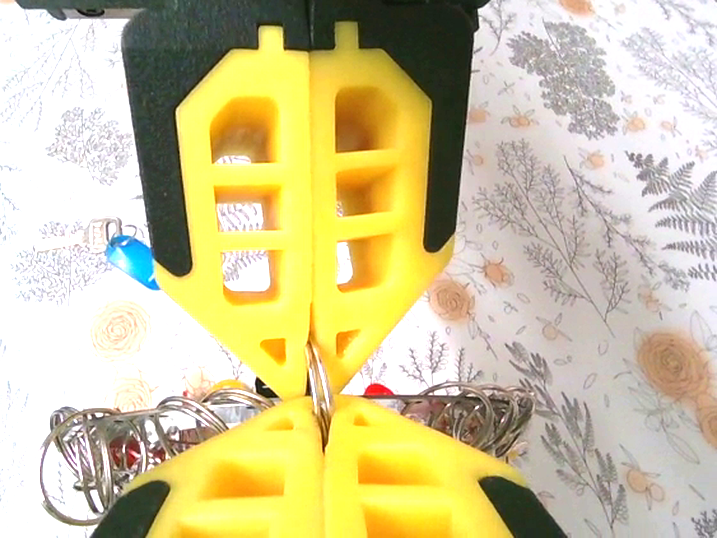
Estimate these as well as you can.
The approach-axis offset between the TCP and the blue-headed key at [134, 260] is 20.3 centimeters.
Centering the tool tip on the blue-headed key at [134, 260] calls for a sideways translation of 11.2 centimeters to the left.
